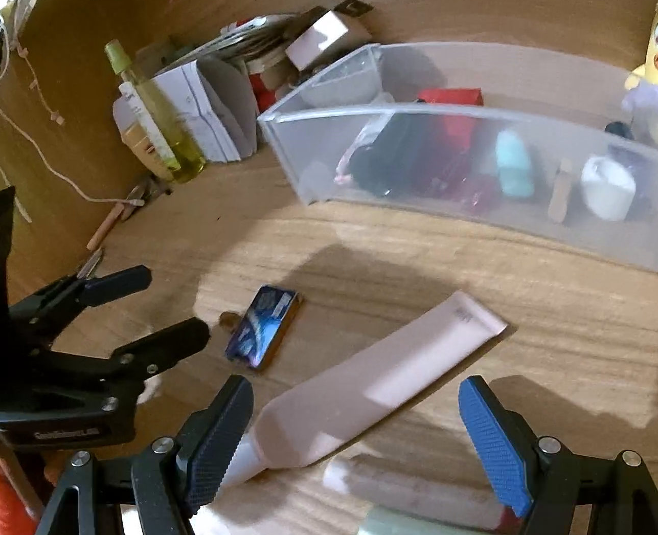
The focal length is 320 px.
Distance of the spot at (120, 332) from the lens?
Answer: Around 228 mm
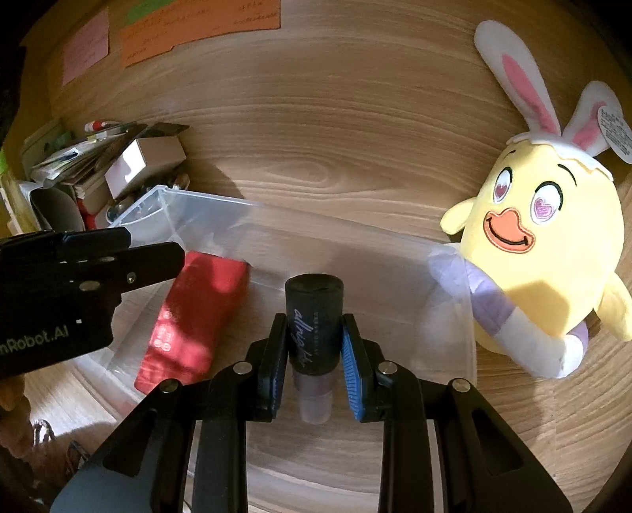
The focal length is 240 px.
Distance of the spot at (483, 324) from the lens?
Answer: Around 116 mm
